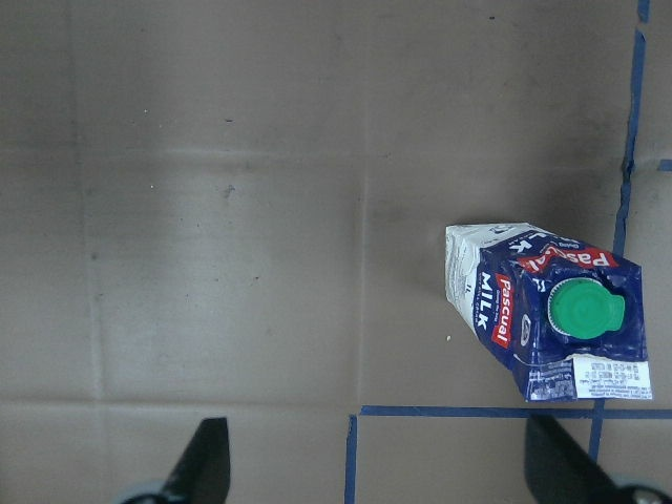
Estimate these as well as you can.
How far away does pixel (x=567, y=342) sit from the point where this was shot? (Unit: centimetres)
approx. 26.3 cm

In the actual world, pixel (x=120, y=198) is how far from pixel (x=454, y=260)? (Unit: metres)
approx. 0.301 m

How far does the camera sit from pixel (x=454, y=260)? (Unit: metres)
approx. 0.412 m

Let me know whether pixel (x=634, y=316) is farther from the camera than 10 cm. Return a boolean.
true

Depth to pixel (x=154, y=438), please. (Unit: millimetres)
approx. 478 mm

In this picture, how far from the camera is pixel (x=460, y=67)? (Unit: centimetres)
approx. 42.2 cm

